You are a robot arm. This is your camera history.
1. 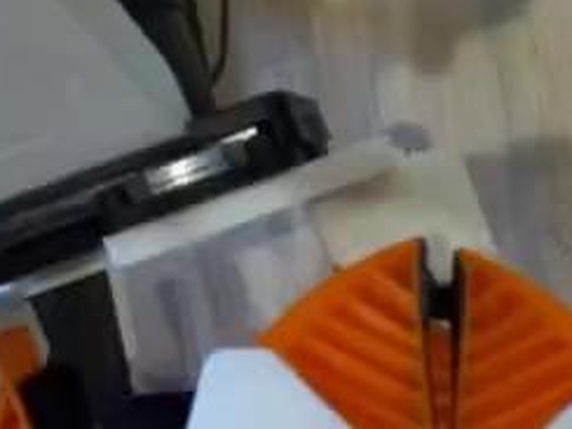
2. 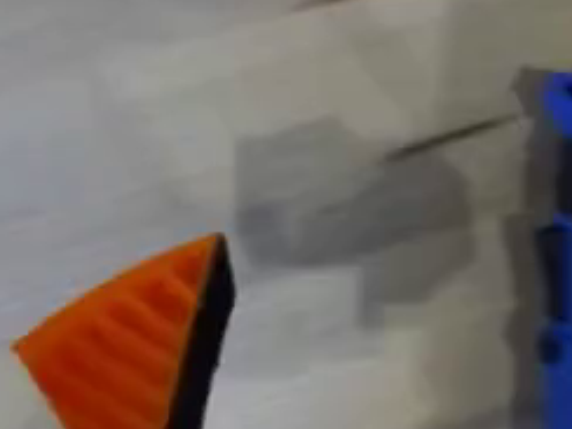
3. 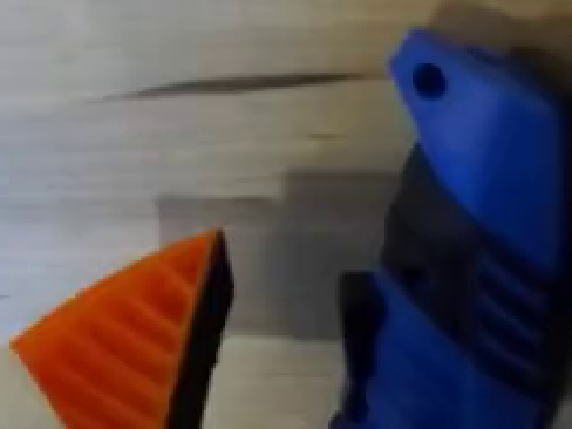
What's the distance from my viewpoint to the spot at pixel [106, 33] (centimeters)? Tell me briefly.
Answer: The depth of the spot at pixel [106, 33] is 20.7 centimeters.
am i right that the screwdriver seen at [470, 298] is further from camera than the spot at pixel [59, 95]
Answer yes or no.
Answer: No.
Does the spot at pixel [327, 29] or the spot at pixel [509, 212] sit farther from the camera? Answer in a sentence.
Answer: Comparing how far the spot at pixel [327, 29] and the spot at pixel [509, 212] are from the camera, the farther is the spot at pixel [327, 29].
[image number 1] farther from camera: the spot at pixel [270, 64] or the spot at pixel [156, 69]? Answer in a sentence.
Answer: Of the spot at pixel [270, 64] and the spot at pixel [156, 69], the one farther from the camera is the spot at pixel [270, 64].
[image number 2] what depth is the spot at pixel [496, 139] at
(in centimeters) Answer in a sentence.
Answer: The distance from the camera to the spot at pixel [496, 139] is 31.9 centimeters.
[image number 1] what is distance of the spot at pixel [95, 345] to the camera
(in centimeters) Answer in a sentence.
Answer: The spot at pixel [95, 345] lies at roughly 43.9 centimeters from the camera.
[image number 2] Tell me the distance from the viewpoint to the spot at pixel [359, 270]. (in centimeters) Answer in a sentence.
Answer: Seen from the camera, the spot at pixel [359, 270] lies at a depth of 33.1 centimeters.
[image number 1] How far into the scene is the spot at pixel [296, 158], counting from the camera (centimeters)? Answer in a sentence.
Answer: By my estimate, the spot at pixel [296, 158] is 20.1 centimeters from the camera.
